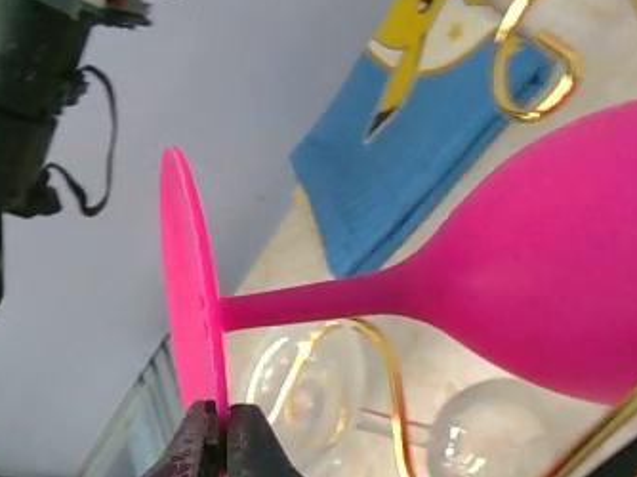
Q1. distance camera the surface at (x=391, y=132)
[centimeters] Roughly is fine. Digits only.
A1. 68

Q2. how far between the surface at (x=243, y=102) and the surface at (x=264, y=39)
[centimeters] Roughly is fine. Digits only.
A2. 7

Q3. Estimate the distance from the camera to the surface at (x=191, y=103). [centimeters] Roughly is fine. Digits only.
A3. 77

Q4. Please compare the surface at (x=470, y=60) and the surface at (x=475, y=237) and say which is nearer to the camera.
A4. surface at (x=475, y=237)

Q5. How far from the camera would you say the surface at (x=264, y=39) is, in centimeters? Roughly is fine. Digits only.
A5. 76

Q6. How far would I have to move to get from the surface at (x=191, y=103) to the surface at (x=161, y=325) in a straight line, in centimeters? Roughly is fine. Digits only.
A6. 29

